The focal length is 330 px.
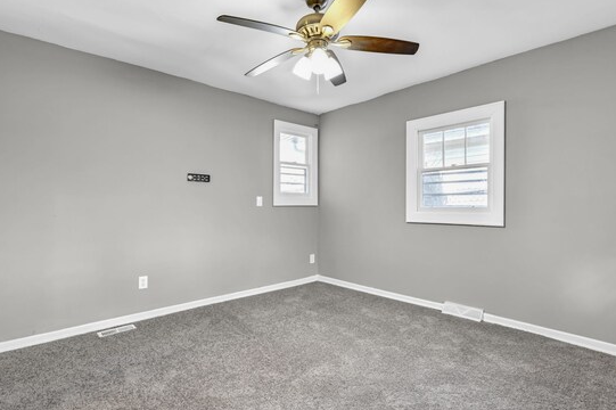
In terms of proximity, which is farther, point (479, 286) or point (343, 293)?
point (343, 293)

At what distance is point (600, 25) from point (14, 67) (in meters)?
4.63

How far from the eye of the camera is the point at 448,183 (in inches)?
138

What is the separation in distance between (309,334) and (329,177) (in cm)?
246

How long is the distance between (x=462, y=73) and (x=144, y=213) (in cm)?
356

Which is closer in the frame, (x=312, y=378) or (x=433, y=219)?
(x=312, y=378)

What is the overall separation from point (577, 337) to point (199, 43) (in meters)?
4.00

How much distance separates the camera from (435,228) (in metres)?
3.57

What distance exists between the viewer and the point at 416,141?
12.3 feet

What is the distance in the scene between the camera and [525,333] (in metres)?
2.82

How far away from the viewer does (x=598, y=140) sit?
2524 millimetres

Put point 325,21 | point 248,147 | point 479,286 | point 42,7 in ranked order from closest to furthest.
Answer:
point 325,21
point 42,7
point 479,286
point 248,147

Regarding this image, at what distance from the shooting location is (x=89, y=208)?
3090 millimetres

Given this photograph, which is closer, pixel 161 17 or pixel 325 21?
pixel 325 21

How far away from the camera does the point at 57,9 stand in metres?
2.45

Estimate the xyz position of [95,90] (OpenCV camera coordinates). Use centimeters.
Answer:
(-194, -105, 313)

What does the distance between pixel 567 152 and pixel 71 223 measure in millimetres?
4320

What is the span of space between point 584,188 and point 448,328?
1640 millimetres

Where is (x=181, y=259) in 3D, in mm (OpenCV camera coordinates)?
(-1372, 594, 3660)

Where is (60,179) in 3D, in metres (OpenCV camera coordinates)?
(-2.13, -0.22, 2.95)

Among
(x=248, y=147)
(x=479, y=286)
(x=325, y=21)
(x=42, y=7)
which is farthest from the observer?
(x=248, y=147)

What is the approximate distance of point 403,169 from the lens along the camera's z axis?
3.89m

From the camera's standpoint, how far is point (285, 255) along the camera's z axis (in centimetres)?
455
